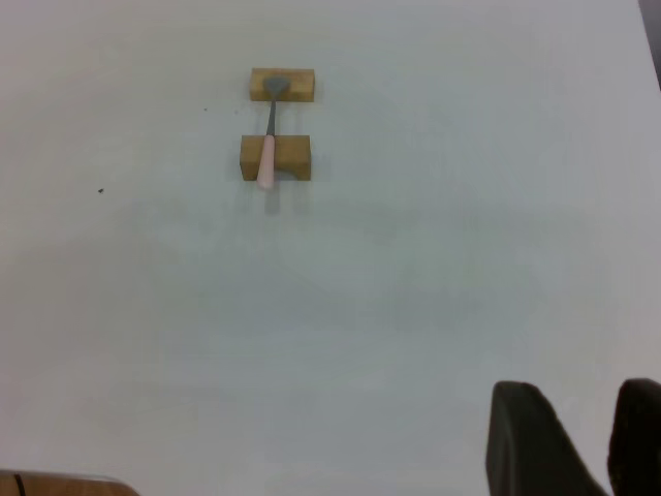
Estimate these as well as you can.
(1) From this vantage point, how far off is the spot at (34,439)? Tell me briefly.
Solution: Depth: 455 mm.
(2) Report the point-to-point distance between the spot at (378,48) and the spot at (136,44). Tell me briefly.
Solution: Roughly 248 mm in a straight line.
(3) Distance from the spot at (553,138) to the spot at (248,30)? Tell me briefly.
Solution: Best guess: 328 mm.
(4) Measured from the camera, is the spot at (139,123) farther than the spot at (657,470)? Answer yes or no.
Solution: Yes
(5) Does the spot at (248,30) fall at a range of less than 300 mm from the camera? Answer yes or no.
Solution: No
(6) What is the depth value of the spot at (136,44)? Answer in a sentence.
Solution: I'd say 649 mm.
